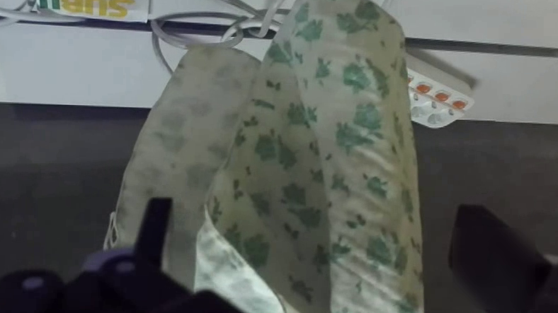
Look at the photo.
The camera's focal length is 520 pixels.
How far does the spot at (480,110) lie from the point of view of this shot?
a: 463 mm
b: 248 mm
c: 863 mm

c

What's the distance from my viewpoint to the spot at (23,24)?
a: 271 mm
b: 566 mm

b

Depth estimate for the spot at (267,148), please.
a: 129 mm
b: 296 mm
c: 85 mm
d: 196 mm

b

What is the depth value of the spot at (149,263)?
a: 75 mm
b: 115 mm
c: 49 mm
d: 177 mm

b

